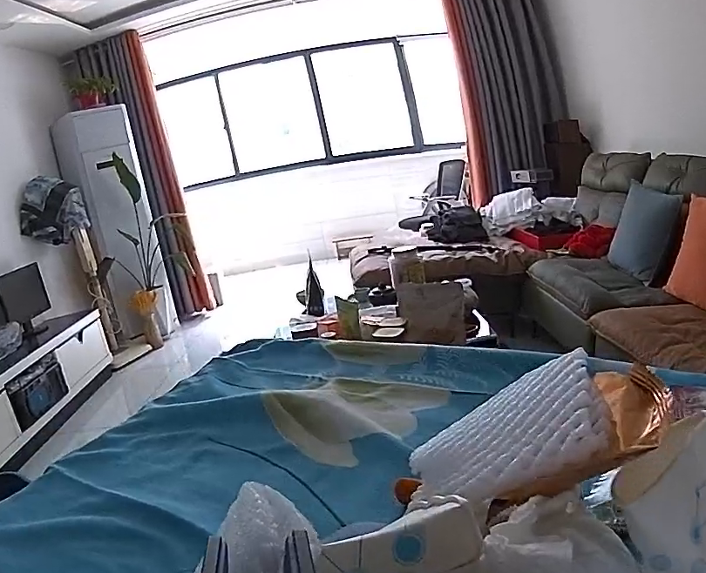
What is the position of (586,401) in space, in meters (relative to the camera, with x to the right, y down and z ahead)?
(0.101, 0.043, 0.211)

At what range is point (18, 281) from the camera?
8.346 feet

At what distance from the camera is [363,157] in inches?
191.28

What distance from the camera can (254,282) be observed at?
15.840ft

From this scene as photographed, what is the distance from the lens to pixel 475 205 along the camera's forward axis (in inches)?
151.04

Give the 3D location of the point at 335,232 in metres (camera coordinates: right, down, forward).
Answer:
(-0.159, -0.512, 5.108)

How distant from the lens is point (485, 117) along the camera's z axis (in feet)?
12.089

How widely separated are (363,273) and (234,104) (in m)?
3.026

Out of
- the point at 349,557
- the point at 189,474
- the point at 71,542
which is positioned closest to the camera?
the point at 349,557

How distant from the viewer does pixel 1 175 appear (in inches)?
103.97

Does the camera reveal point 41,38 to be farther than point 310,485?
Yes

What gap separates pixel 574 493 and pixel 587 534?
0.68 inches

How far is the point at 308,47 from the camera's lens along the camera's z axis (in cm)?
461.2

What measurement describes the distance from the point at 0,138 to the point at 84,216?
76.2cm

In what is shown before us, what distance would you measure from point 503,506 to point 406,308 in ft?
3.549

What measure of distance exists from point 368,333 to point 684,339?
0.936 metres

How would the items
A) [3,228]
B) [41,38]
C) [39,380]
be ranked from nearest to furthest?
[39,380]
[3,228]
[41,38]

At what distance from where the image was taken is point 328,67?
4.676 meters

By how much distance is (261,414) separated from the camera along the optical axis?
0.425 metres

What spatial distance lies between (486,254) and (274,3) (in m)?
2.541

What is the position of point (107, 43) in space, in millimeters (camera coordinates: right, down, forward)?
(-1711, -1973, 3509)

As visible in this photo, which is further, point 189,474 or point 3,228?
point 3,228

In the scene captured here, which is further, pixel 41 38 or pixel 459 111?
pixel 459 111
